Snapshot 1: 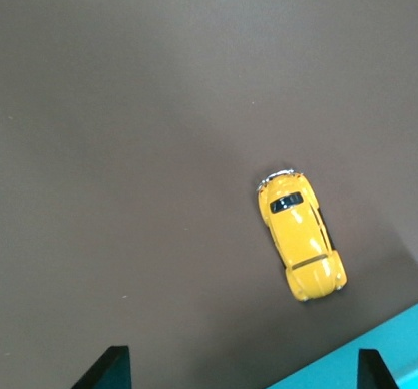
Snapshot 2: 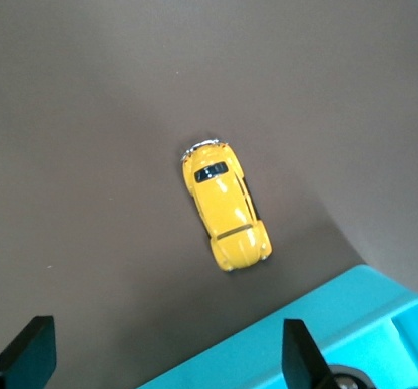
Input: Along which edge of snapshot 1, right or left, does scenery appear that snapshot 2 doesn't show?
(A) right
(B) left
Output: B
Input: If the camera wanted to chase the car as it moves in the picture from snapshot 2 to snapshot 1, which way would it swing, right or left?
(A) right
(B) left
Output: A
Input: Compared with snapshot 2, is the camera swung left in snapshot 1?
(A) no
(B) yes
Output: B
